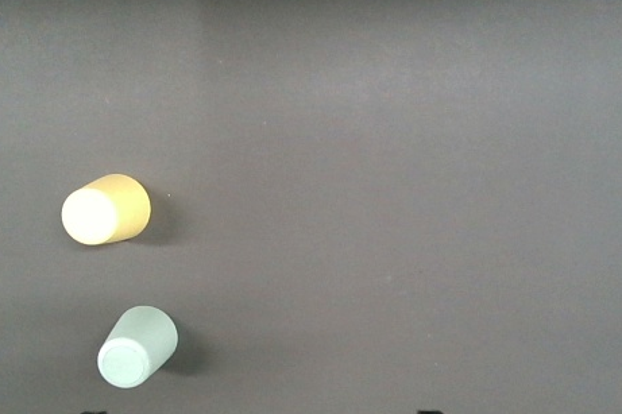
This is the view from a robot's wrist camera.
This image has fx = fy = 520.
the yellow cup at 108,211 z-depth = 0.517 metres
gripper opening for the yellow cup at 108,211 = 0.067 metres
